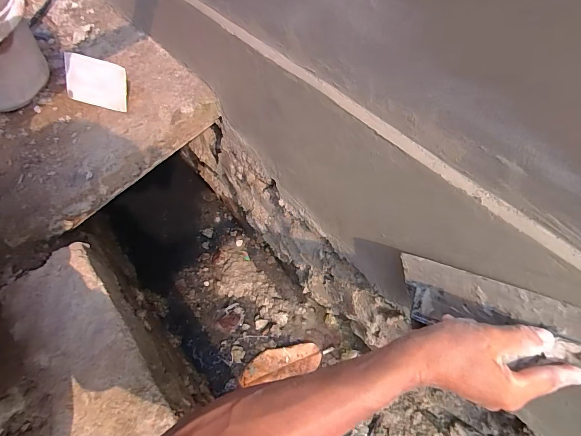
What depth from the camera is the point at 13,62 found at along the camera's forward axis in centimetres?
58.4

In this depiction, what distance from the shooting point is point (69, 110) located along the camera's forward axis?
25.82 inches

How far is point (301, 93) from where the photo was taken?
1.370 feet

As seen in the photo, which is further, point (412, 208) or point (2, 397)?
point (2, 397)

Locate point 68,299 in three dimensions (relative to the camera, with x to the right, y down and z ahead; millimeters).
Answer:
(-332, 123, 498)

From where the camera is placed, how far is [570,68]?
0.215 m

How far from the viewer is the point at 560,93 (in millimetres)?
225

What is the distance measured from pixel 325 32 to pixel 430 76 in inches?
5.31

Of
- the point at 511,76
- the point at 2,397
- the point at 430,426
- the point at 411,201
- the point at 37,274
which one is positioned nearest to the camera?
the point at 511,76

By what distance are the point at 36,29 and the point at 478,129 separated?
0.969 m

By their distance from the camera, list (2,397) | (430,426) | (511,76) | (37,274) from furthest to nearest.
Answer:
(430,426) → (37,274) → (2,397) → (511,76)

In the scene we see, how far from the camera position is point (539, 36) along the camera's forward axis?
0.719 feet

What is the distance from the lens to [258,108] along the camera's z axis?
530mm

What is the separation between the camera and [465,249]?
33.1 cm

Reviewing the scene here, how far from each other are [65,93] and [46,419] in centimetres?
58.5

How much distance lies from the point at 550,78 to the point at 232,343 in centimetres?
80.6

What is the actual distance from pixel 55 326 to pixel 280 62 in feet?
1.590

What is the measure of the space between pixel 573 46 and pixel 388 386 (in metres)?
0.277

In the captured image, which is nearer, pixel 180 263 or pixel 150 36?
pixel 150 36

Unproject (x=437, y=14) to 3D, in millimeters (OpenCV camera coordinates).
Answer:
(117, -162, 265)

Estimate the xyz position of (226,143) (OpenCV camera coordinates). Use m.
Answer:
(-0.128, -0.149, 0.669)

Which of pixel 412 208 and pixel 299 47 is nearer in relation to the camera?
pixel 412 208

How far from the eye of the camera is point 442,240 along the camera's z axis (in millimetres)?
349
